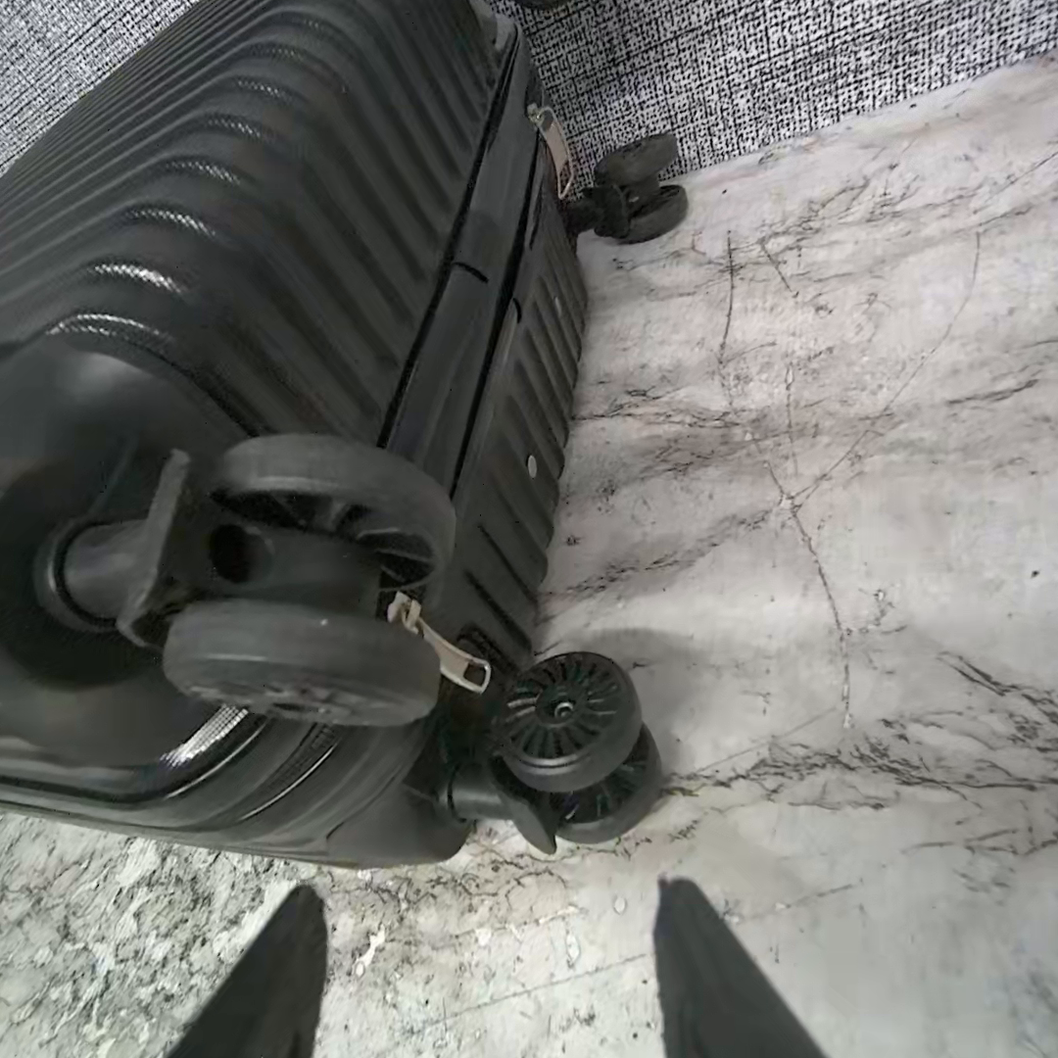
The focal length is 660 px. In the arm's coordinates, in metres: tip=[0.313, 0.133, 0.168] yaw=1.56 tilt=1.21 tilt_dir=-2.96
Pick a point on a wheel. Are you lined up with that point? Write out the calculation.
Wheel: at (303, 662)
Spot straight below the gripper: (730, 1046)
Offset right in the image ≈ -0.022 m
Offset up in the image ≈ 0.034 m
Image right, in the arm's axes = (cos(yaw), sin(yaw)) = (cos(1.56), sin(1.56)) = (0.011, 1.000)
Image up, in the arm's axes = (-sin(yaw), cos(yaw)) = (-1.000, 0.011)
Move = offset right × image right + offset up × image up = -0.022 × (0.011, 1.000) + 0.034 × (-1.000, 0.011) = (-0.034, -0.022) m
New position = tip + move = (0.313, 0.133) + (-0.034, -0.022) = (0.279, 0.111) m
Length of the move = √((-0.034)² + (-0.022)²) = 0.040 m
Lined up (within 0.02 m)? 0.040 ≥ 0.02, so no
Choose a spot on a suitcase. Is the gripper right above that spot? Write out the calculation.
Suitcase: at (276, 246)
Spot straight below the gripper: (730, 1046)
Offset right in the image ≈ -0.043 m
Offset up in the image ≈ 0.147 m
Image right, in the arm's axes = (cos(yaw), sin(yaw)) = (cos(1.56), sin(1.56)) = (0.011, 1.000)
Image up, in the arm's axes = (-sin(yaw), cos(yaw)) = (-1.000, 0.011)
Move = offset right × image right + offset up × image up = -0.043 × (0.011, 1.000) + 0.147 × (-1.000, 0.011) = (-0.147, -0.041) m
New position = tip + move = (0.313, 0.133) + (-0.147, -0.041) = (0.166, 0.092) m
Length of the move = √((-0.147)² + (-0.041)²) = 0.153 m
Lined up (within 0.02 m)? 0.153 ≥ 0.02, so no
